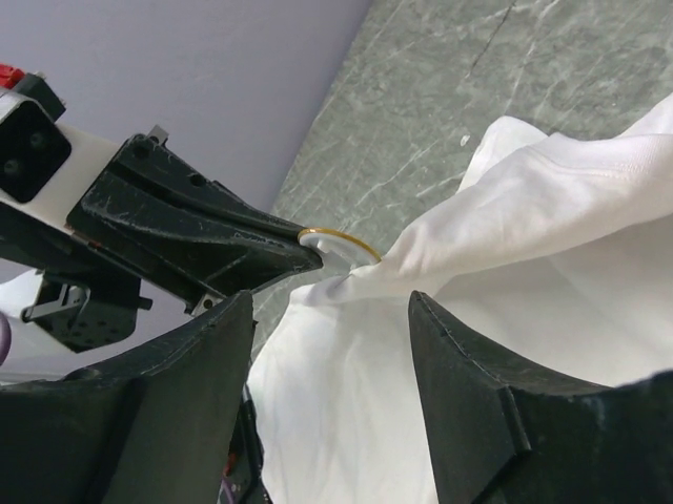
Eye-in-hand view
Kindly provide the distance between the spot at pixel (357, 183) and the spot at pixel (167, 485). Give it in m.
0.443 meters
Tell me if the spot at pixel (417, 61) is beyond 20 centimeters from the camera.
yes
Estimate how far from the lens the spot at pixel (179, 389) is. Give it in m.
0.082 meters
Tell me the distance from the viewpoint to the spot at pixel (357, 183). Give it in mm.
501 millimeters
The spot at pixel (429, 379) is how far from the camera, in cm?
10.7 centimeters
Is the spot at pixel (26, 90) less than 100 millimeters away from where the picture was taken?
no
